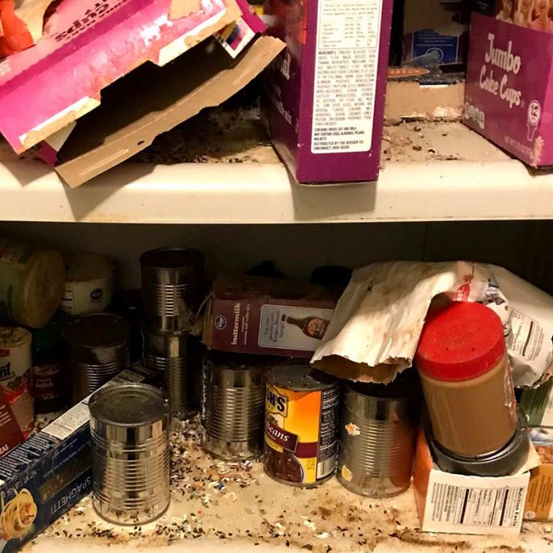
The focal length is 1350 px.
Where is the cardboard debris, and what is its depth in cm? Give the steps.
Position in the image: (157, 106)
Endpoints: (56, 167), (274, 38)
Size in the image = √((274 − 56)² + (167 − 38)²) = 253 px
True size ≈ 19.9 cm
Depth = focal length × true size ÷ size in the image = 1350 × 19.9 ÷ 253 = 106.2 cm
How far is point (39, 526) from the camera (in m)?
1.218
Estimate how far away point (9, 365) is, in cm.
129.8
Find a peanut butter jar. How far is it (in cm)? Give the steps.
Position in the image: (467, 379)
Endpoints: (454, 302), (480, 455)
Size in the image = √((480 − 454)² + (455 − 302)²) = 155 px
True size ≈ 13.1 cm
Depth = focal length × true size ÷ size in the image = 1350 × 13.1 ÷ 155 = 114.1 cm
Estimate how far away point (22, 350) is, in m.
1.303
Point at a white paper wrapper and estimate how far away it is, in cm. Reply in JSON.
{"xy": [404, 308], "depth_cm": 116.5}
